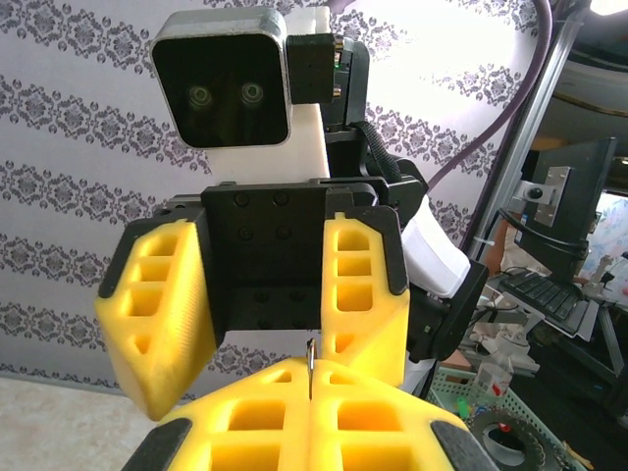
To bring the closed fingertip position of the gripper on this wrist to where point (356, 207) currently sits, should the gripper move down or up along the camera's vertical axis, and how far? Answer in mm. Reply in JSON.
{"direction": "up", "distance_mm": 46}

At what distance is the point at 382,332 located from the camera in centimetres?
10.4

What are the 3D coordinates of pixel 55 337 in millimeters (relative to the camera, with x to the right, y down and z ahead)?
(-496, 194, 752)

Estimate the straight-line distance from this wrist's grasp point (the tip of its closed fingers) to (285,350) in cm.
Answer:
75.3

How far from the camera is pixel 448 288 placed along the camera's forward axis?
430 mm

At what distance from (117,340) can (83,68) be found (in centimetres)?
68.1

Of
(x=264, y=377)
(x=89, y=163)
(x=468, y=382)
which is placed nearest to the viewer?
(x=264, y=377)

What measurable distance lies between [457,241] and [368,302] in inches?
29.21

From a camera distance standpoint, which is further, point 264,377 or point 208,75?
point 208,75

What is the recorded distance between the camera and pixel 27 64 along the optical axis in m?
0.616

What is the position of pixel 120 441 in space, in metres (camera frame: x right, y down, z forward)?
(-0.309, 0.334, 0.630)

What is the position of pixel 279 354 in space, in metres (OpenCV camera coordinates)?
(-0.060, 0.246, 0.819)

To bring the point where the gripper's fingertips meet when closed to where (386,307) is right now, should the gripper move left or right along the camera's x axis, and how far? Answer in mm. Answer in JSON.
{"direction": "right", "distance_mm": 21}

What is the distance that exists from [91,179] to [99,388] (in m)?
0.425

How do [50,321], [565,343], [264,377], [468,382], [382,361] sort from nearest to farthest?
1. [264,377]
2. [382,361]
3. [50,321]
4. [468,382]
5. [565,343]

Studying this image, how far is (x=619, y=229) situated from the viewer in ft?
11.017

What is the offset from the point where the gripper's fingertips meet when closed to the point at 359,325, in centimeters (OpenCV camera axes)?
(1.3, -1.1, 1.1)

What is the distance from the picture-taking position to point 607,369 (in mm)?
3139

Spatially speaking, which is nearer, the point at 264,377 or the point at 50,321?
the point at 264,377

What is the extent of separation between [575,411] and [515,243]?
2.969 metres

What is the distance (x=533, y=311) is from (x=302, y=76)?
72.2cm

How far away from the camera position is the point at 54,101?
2.087ft

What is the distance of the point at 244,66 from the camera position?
0.429ft

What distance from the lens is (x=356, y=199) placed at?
151 mm

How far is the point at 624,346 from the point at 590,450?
1.111m

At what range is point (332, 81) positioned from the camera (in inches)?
5.44

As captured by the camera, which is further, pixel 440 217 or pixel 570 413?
pixel 570 413
